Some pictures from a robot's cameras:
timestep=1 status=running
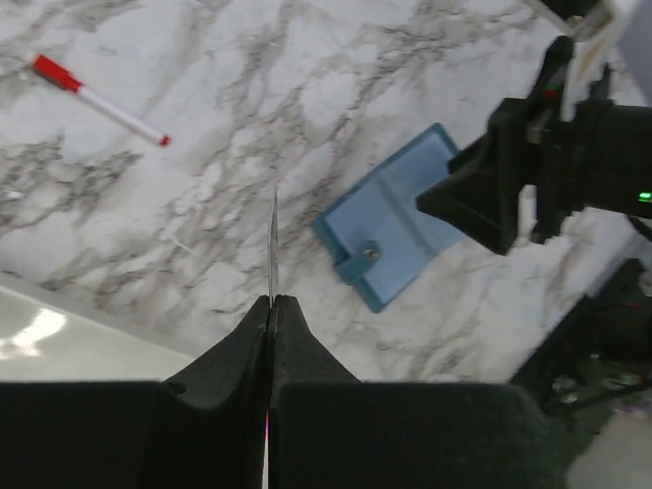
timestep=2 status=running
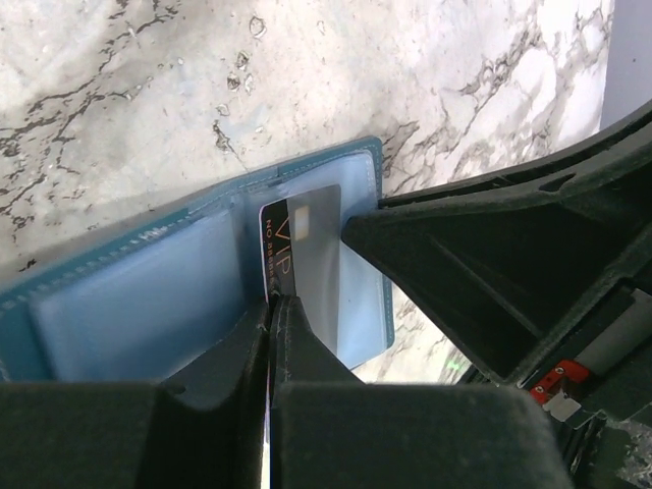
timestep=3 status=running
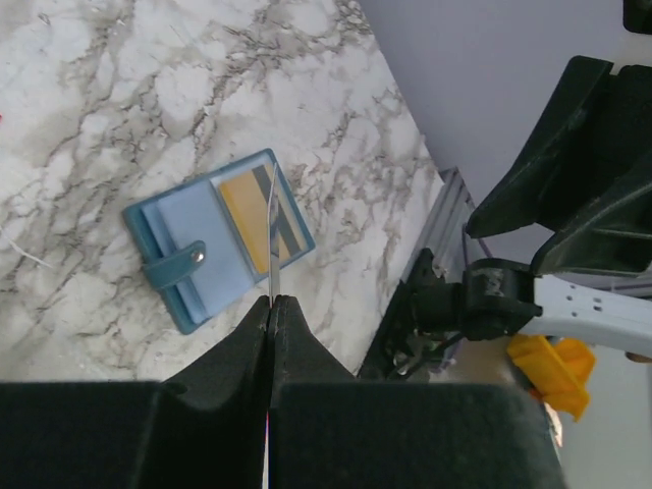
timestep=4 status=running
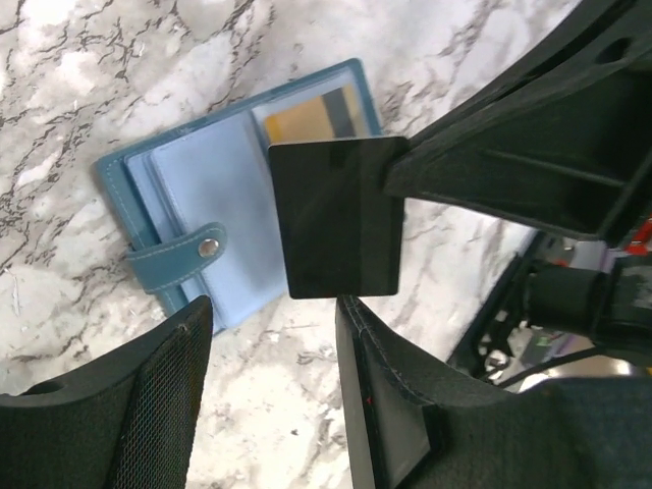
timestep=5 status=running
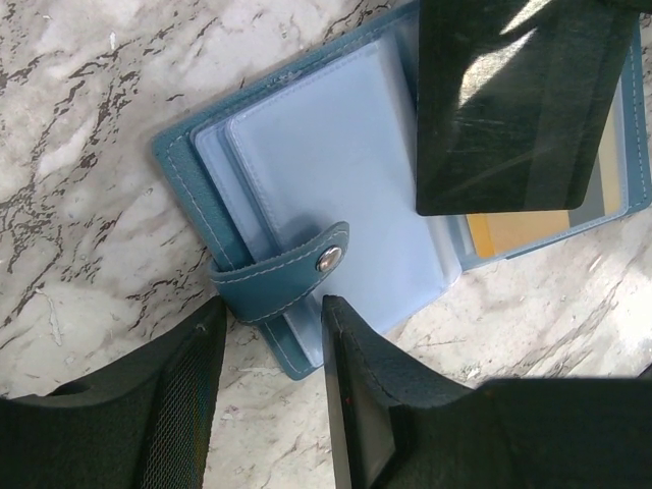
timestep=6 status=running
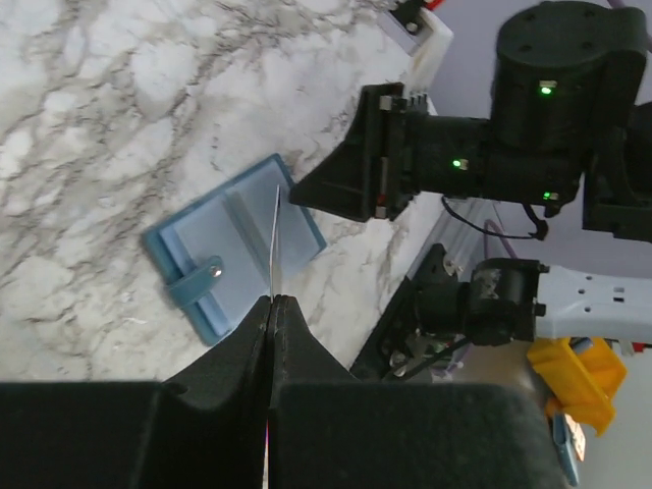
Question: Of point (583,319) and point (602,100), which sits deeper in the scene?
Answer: point (583,319)

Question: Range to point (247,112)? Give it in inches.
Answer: 15.9 inches

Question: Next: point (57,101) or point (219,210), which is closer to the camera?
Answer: point (57,101)

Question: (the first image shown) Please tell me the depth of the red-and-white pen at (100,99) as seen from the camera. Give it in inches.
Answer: 12.5 inches

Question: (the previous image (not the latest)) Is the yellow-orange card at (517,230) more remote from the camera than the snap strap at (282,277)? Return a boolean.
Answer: true

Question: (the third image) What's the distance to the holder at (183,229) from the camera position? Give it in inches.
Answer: 12.7 inches

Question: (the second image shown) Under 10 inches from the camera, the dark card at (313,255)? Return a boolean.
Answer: true

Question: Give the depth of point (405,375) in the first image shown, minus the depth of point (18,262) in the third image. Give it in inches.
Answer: 6.6 inches

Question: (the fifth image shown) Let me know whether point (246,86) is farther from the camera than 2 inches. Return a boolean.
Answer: true

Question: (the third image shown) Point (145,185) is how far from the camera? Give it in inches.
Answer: 12.6 inches

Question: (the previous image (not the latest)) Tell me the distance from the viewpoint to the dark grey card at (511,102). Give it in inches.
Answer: 5.4 inches

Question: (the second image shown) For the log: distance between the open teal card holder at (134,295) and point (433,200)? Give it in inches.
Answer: 4.0 inches

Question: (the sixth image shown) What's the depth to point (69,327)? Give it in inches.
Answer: 10.7 inches

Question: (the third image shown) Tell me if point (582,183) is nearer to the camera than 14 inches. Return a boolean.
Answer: true

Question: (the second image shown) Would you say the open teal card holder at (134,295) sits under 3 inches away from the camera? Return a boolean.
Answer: false

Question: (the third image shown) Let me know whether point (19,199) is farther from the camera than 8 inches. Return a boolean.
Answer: true

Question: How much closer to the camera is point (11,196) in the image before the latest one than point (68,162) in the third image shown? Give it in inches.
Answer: 6.5 inches

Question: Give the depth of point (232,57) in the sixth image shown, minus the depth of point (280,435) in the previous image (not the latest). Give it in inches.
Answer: 8.5 inches

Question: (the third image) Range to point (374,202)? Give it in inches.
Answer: 22.7 inches

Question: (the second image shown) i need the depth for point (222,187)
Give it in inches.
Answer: 5.4 inches

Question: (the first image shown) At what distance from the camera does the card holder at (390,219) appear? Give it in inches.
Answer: 15.9 inches

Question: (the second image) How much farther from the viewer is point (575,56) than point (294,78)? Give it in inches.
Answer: 7.6 inches

